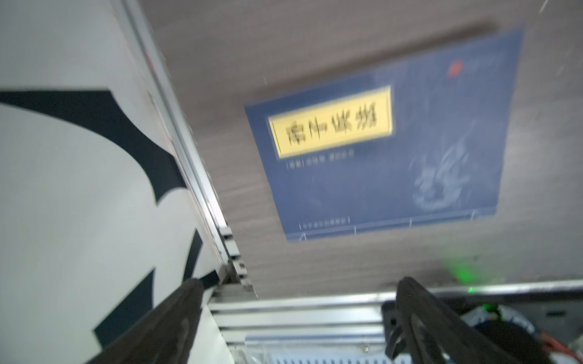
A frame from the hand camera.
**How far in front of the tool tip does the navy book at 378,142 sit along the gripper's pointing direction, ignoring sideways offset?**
3.6 inches

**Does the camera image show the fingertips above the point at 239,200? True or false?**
False

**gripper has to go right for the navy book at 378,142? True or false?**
True

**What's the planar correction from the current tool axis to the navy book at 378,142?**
Right 2.5 inches, up 1.5 inches

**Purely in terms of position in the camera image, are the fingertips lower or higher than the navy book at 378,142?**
Lower

